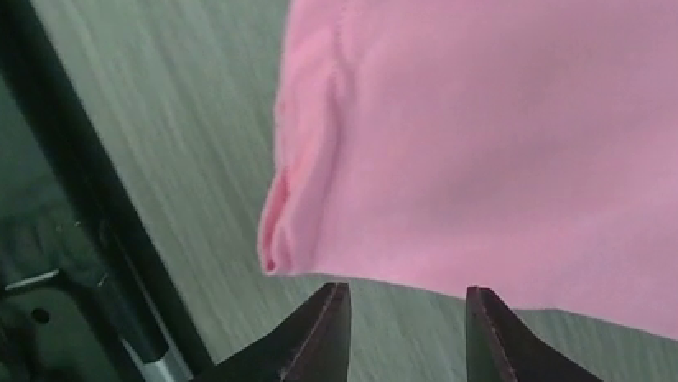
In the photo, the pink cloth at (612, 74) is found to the right of the gripper.
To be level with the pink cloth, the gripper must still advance 7.6 cm.
